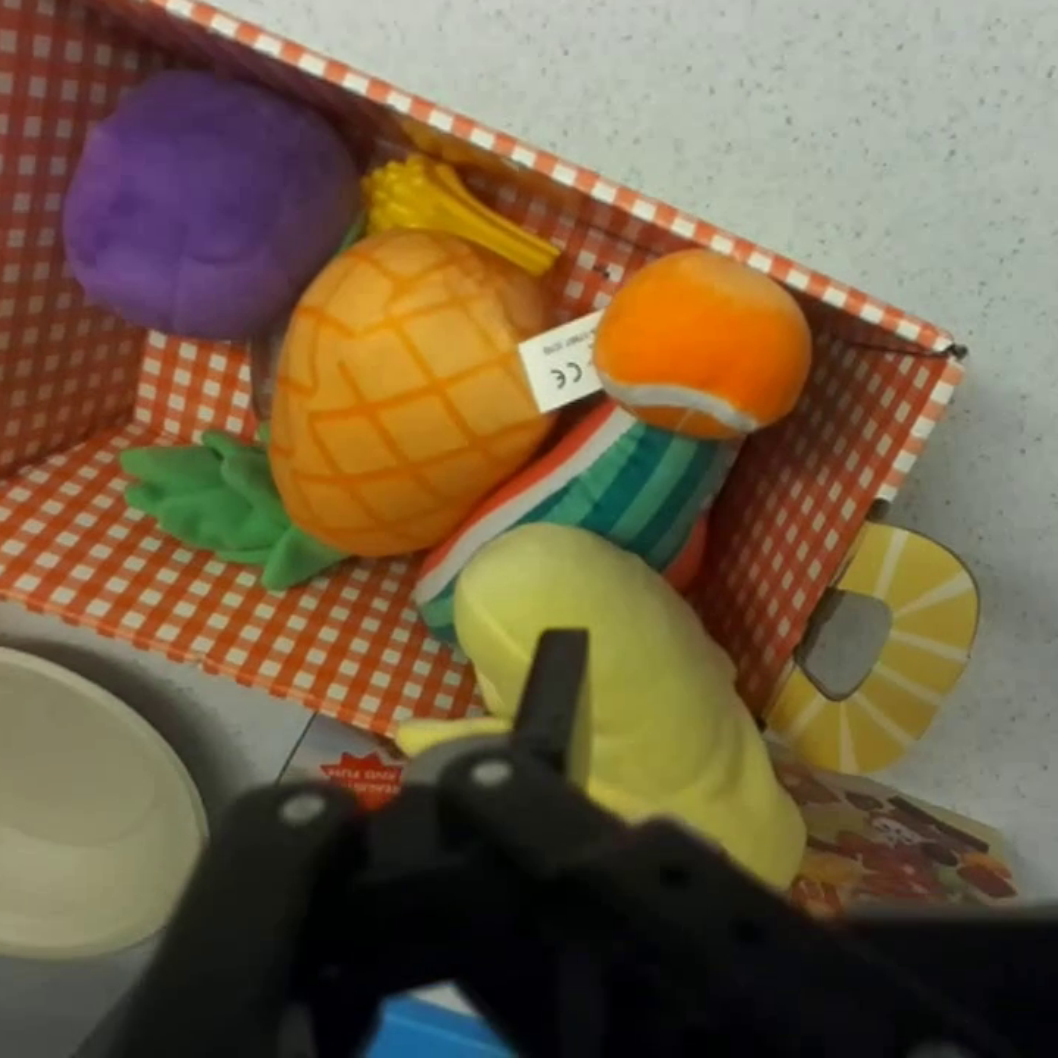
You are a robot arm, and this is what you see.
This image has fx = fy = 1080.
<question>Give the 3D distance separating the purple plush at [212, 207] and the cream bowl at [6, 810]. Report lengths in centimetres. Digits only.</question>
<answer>32.0</answer>
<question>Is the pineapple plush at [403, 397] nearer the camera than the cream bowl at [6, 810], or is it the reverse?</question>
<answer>pineapple plush</answer>
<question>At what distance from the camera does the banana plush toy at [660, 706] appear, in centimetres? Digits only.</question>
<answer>26.8</answer>
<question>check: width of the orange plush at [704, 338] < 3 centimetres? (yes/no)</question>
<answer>No</answer>
